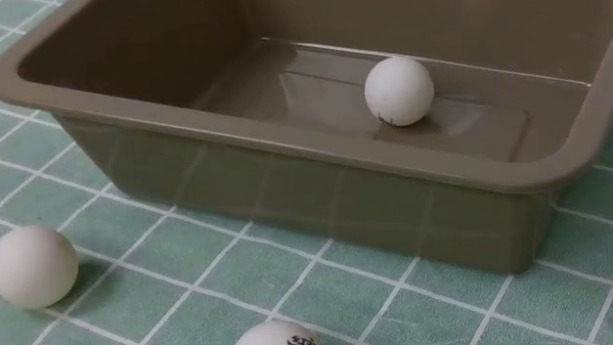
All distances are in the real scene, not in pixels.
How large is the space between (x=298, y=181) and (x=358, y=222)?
0.037 meters

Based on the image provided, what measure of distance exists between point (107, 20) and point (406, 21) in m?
0.178

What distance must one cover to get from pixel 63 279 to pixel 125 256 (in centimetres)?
3.9

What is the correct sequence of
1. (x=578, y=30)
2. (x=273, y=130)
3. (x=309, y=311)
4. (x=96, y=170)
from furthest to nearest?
(x=96, y=170), (x=578, y=30), (x=309, y=311), (x=273, y=130)

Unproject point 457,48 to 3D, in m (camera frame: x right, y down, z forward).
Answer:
(0.095, -0.079, 0.555)

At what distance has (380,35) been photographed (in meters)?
0.575

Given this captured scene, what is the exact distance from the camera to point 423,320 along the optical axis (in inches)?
16.30

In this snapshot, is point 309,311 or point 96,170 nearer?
point 309,311

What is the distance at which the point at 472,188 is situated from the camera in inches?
13.77

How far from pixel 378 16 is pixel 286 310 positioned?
0.724ft

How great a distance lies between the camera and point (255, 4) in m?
0.603

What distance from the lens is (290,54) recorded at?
60.9cm

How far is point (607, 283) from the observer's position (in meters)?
0.411

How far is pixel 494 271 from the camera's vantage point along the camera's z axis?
42.4cm

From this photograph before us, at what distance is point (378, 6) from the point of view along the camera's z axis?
563 mm

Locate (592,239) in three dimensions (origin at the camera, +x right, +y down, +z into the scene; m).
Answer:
(0.144, 0.034, 0.434)

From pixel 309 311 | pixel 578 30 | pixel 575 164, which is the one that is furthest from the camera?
pixel 578 30

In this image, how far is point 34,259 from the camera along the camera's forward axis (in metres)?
0.445

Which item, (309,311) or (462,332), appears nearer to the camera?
(462,332)

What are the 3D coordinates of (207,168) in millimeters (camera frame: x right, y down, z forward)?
(-48, -2, 449)

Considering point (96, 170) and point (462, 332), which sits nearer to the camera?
point (462, 332)

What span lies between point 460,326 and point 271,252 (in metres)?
0.112

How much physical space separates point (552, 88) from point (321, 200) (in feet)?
0.611
